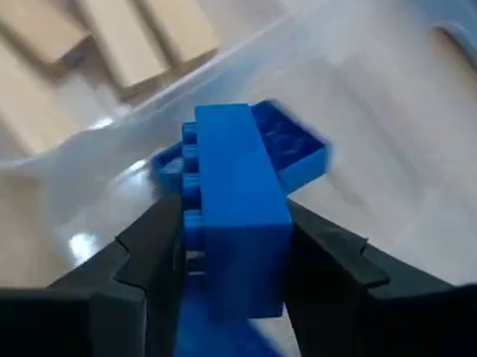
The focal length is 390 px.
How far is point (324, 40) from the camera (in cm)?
24.8
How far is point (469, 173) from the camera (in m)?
0.244
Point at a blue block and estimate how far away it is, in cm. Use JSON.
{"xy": [234, 193], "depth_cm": 9.1}
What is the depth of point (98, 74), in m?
0.212
